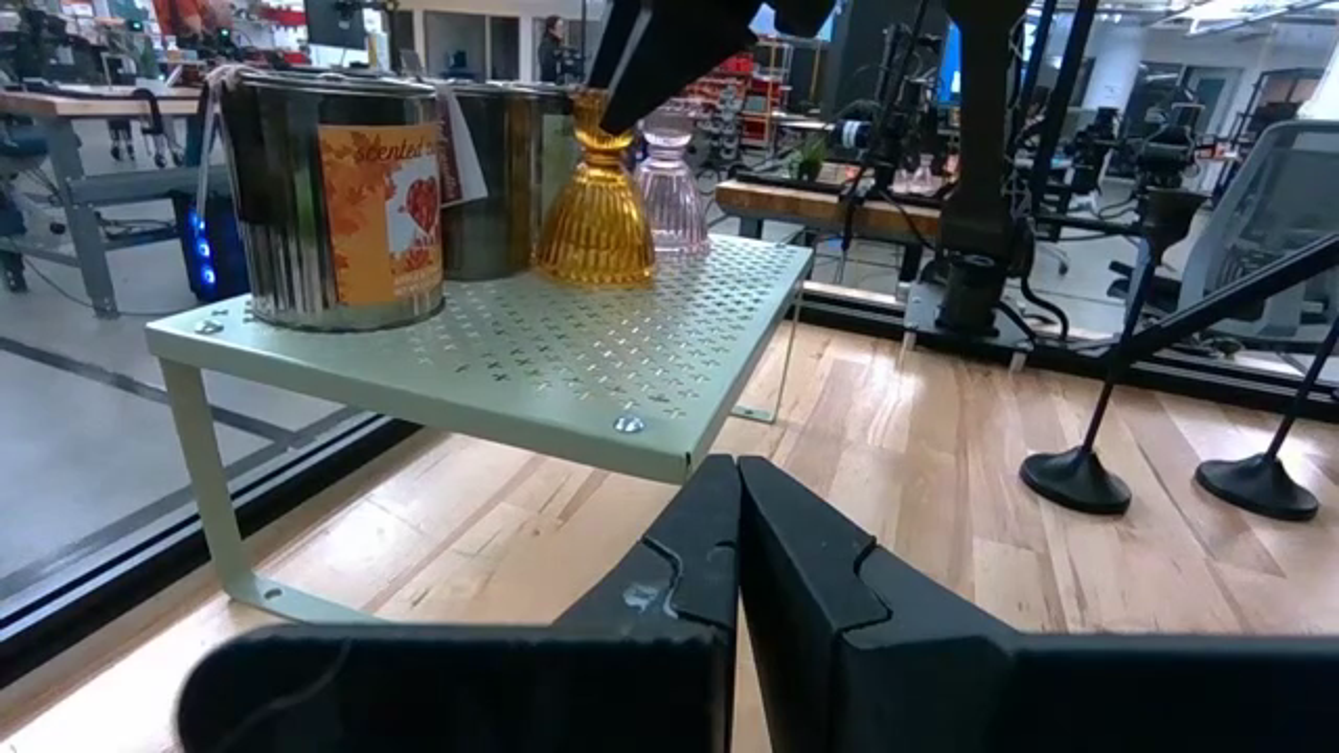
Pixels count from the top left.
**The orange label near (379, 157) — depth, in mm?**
247

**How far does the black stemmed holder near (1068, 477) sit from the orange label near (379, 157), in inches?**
18.3

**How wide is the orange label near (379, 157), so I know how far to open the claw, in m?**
0.042

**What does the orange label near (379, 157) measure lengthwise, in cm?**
6.6

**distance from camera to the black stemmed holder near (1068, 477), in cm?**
46.7

